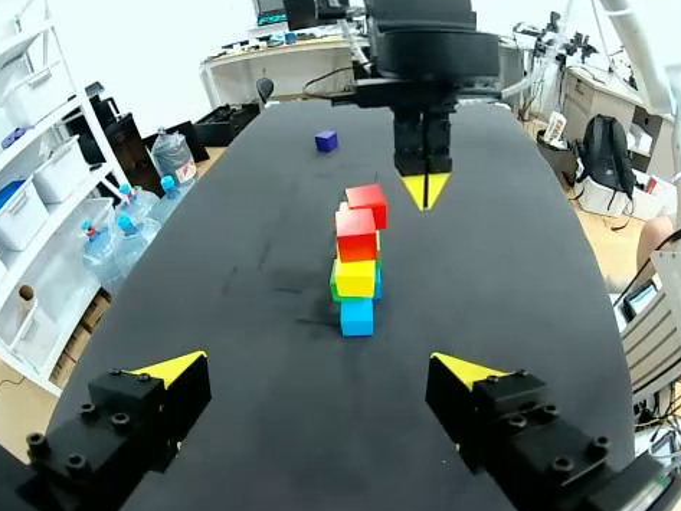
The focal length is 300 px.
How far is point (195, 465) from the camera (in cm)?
21.2
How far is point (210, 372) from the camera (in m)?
0.28
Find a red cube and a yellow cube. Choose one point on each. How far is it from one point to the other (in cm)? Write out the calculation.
Red cube: pixel (354, 225), depth ≈ 23.2 cm
Yellow cube: pixel (354, 277), depth ≈ 24.0 cm
Difference across the image ≈ 4.1 cm
Depth difference = 24.0 - 23.2 = 0.8 cm
Distance = √(difference across the image² + depth difference²) = √(4.1² + 0.8²) = 4.2 cm
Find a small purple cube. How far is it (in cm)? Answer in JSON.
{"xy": [326, 140], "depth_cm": 54.1}
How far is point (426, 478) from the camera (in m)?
0.18
